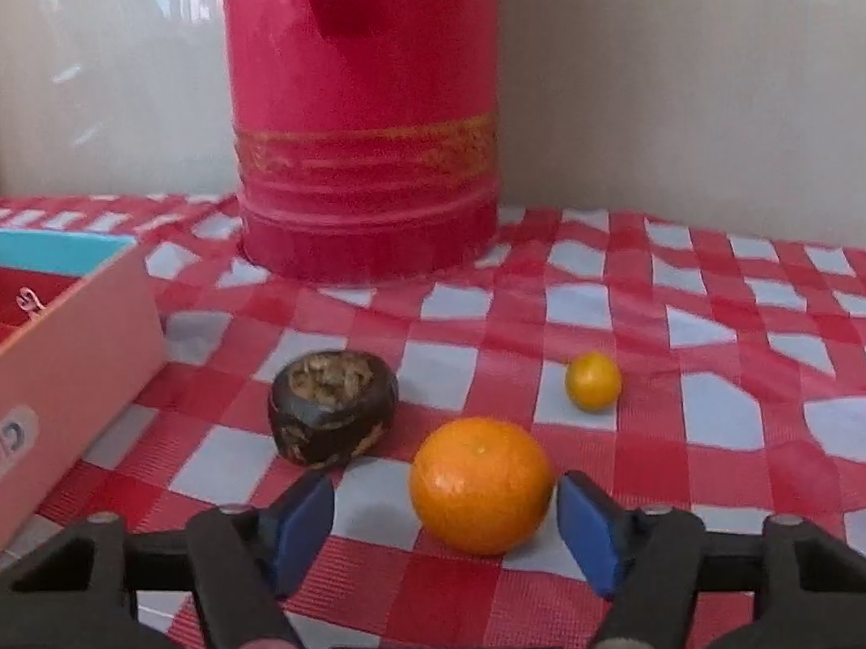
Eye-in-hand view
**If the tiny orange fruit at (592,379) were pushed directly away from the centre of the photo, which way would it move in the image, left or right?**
right

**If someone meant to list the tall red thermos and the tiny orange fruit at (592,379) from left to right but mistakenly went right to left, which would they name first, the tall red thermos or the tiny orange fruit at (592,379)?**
the tiny orange fruit

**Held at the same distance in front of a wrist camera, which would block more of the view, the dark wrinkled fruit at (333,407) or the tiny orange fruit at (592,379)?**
the dark wrinkled fruit

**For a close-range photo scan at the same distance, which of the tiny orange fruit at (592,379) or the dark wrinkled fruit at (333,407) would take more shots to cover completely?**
the dark wrinkled fruit

